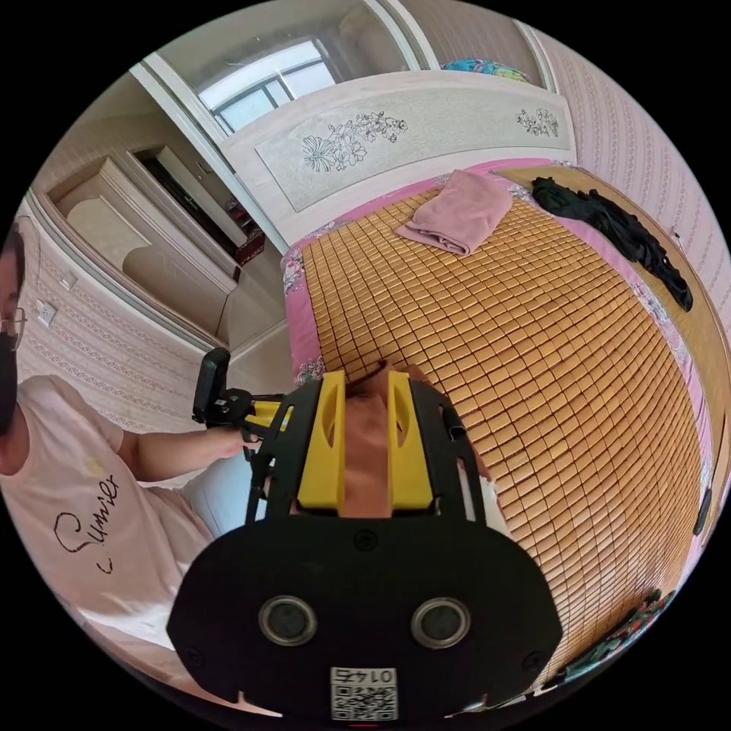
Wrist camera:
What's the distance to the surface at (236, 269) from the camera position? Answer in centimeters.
210.7 centimeters

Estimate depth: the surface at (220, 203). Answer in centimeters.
202.3 centimeters

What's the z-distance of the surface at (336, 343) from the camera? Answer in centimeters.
48.4 centimeters

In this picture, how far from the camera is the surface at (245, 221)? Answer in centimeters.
245.9 centimeters

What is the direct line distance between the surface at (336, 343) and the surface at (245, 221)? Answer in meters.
3.441 meters

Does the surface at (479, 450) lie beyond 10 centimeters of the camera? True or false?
true

